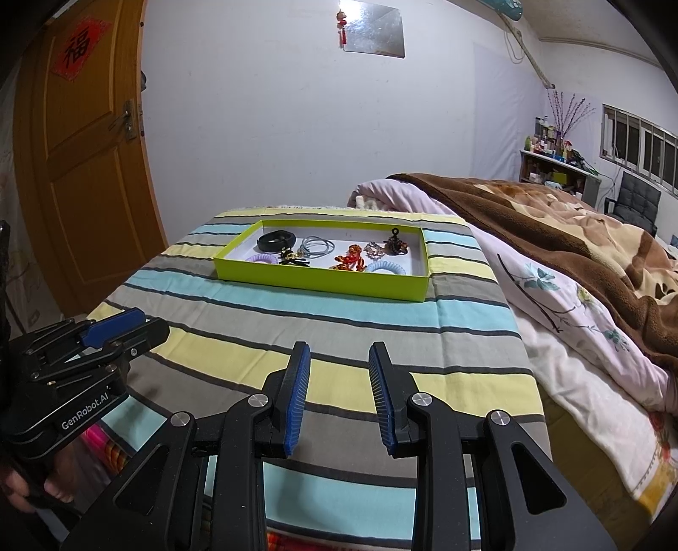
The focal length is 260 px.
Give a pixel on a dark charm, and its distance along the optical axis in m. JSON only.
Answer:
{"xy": [395, 245], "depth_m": 0.378}

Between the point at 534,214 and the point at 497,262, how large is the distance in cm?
39.9

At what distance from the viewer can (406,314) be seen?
0.274 metres

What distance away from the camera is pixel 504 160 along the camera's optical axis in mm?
1732

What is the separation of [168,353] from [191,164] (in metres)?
1.285

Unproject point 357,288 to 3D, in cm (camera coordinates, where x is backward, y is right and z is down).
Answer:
(-29.8, 2.1, 1.5)

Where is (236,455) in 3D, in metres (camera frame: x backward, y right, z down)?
(-0.053, -0.027, 0.047)

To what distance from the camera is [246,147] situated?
120.1 cm

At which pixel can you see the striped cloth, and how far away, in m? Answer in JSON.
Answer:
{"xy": [339, 322], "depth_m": 0.269}

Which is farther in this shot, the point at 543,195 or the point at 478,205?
the point at 543,195

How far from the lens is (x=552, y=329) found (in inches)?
13.93

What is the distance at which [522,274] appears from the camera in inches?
16.23

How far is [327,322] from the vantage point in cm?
26.9

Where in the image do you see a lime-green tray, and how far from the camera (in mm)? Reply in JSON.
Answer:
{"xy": [318, 281], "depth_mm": 305}

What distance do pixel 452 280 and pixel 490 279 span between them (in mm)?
65

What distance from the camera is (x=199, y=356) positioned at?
0.740ft

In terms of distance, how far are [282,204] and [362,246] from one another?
1124mm

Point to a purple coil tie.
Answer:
(265, 258)

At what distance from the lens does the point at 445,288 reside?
30.4 cm

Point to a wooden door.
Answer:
(84, 168)

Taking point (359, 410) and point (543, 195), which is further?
point (543, 195)

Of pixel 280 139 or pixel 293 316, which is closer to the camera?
pixel 293 316

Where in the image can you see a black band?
(276, 240)
